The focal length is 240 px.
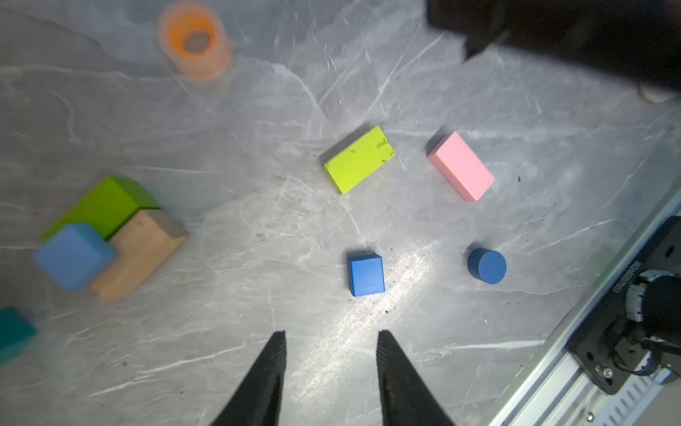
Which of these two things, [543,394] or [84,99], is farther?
[543,394]

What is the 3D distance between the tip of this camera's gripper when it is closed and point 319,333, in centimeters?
13.9

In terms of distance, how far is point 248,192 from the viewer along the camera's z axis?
213 mm

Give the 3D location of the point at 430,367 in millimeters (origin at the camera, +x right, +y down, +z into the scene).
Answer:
(98, 146, 235)

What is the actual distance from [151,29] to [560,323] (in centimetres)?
47.8

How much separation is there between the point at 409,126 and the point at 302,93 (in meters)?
0.108

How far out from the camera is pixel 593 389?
0.853 feet

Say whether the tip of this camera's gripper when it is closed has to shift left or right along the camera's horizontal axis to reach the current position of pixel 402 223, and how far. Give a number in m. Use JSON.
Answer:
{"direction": "right", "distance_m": 0.070}

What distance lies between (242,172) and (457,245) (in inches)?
8.59

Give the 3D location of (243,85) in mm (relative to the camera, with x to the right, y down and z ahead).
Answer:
(-79, -103, 213)

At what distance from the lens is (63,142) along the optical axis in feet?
0.636

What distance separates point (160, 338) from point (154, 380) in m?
0.033

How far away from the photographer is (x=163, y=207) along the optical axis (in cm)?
20.3

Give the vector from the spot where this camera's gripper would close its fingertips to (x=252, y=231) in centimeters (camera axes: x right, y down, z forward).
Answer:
(-7.0, -3.2, 11.9)

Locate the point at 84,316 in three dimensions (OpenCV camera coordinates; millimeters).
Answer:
(-202, 82, 195)

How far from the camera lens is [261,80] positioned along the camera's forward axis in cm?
21.5

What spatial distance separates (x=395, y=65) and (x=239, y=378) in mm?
307

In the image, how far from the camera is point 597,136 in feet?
0.866

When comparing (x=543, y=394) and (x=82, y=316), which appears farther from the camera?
(x=543, y=394)

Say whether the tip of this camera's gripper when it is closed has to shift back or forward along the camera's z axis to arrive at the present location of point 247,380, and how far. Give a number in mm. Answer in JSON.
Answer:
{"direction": "back", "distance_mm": 25}

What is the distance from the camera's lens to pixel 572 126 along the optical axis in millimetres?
260

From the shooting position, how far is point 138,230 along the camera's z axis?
0.173 metres

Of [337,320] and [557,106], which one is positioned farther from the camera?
[557,106]

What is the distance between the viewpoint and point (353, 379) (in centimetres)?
22.5

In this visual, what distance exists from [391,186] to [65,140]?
0.279 metres
